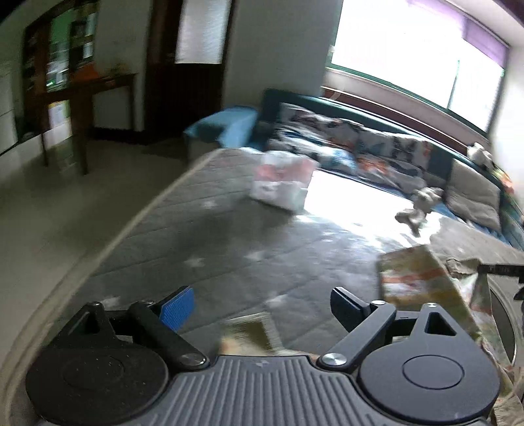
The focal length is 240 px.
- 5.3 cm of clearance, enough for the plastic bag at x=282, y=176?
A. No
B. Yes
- A.
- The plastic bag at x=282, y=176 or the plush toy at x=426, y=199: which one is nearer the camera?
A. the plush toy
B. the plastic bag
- B.
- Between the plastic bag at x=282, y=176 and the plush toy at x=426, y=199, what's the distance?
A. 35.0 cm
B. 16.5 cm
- A.
